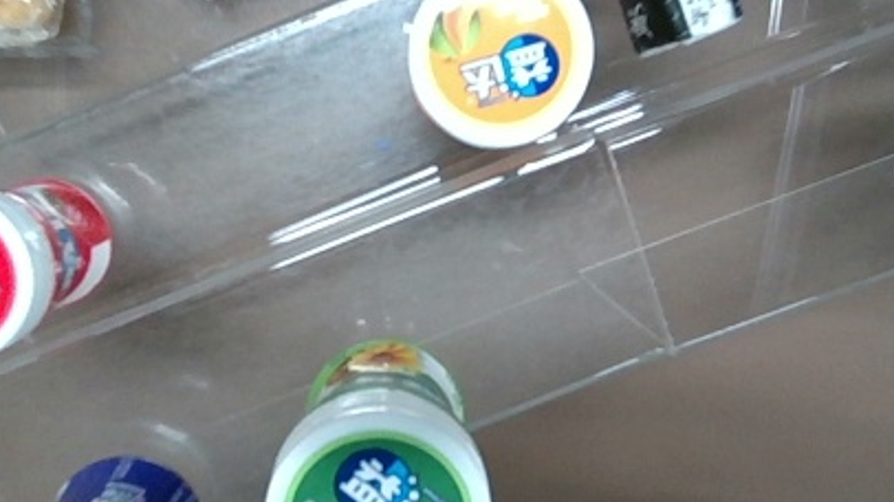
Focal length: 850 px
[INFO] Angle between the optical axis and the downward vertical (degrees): 7
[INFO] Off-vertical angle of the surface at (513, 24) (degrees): 87
